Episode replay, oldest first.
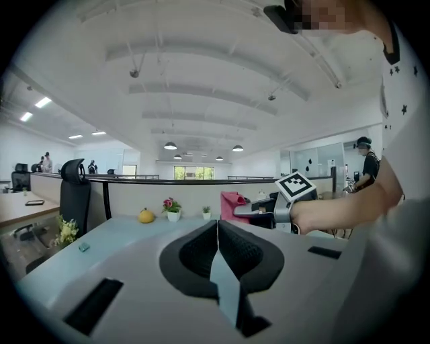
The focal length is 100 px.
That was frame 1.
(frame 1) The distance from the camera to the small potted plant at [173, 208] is 0.58 m.
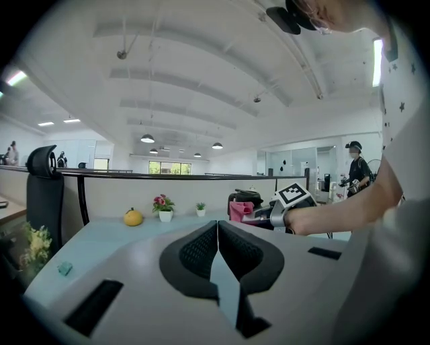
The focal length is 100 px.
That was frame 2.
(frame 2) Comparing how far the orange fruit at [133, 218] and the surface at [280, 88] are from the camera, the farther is the surface at [280, 88].
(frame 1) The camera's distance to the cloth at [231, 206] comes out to 0.26 m.
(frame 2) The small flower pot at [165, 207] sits 0.50 m from the camera.
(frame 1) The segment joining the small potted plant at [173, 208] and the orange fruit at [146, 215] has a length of 0.17 m.
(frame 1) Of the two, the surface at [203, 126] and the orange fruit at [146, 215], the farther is the surface at [203, 126].
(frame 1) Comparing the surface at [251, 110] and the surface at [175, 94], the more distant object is the surface at [251, 110].
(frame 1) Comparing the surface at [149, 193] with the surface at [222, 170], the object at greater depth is the surface at [222, 170].
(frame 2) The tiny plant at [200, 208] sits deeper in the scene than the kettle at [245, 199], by 0.30 m.
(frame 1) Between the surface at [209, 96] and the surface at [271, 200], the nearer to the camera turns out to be the surface at [271, 200].
